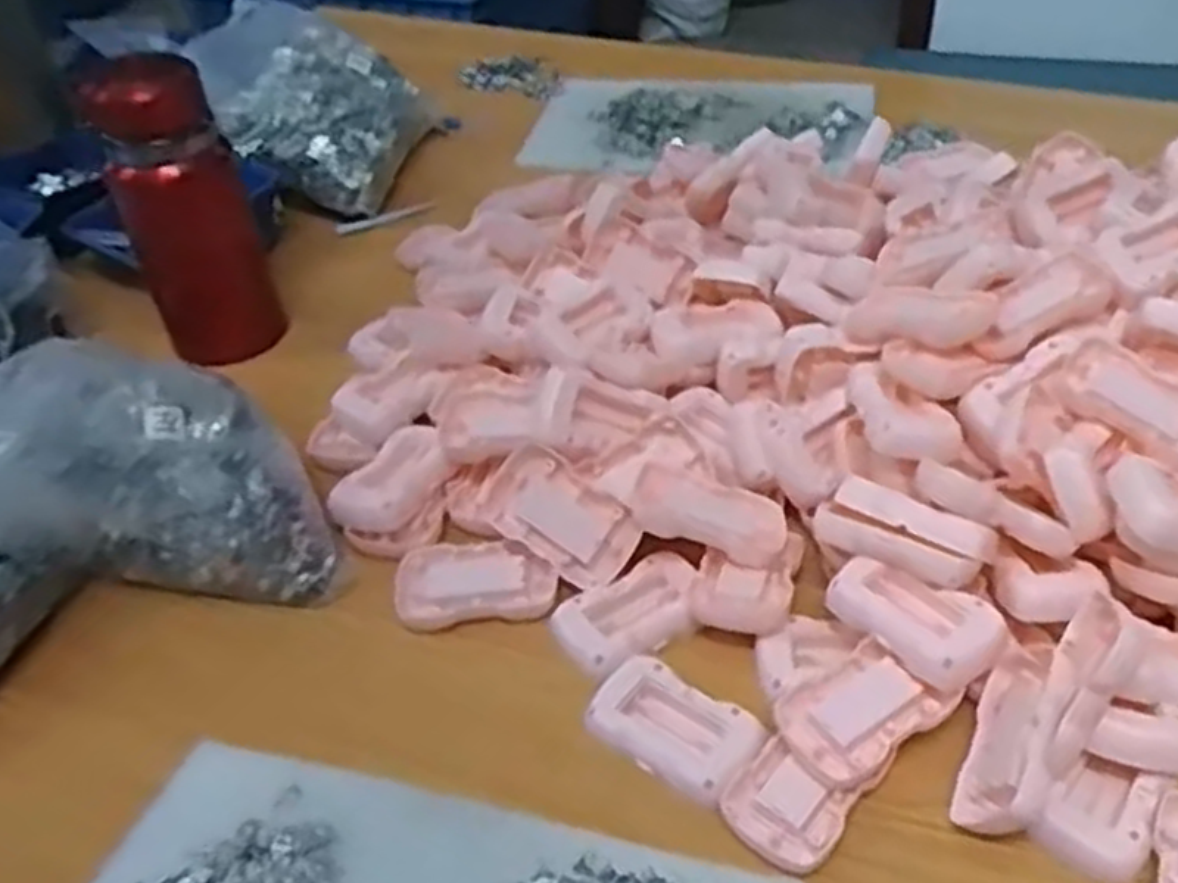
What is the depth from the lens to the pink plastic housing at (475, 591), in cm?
63.4
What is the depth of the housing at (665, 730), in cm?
55.0
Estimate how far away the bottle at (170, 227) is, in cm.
83.5
